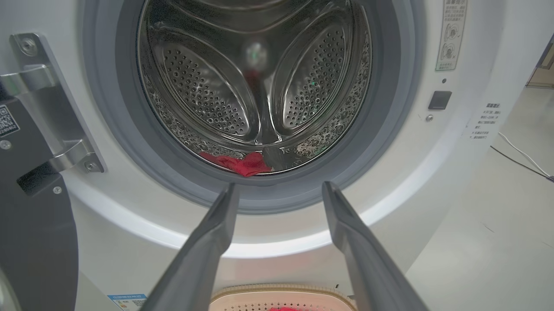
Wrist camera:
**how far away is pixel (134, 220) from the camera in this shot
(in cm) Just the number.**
24.7

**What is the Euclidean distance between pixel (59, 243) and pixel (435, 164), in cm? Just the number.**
38.5

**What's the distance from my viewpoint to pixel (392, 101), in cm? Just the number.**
21.3

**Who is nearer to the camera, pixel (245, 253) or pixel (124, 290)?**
pixel (245, 253)

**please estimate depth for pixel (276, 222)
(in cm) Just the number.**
23.1

